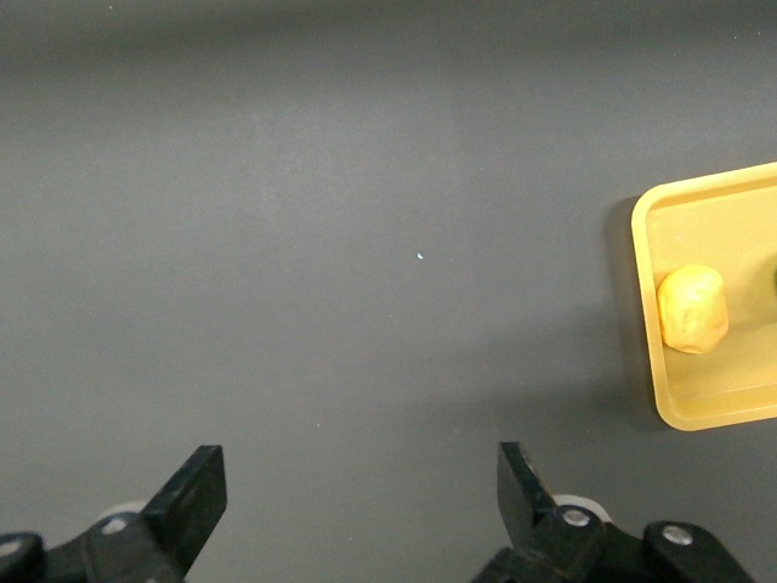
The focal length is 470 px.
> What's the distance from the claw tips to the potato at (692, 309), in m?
Roughly 0.429 m
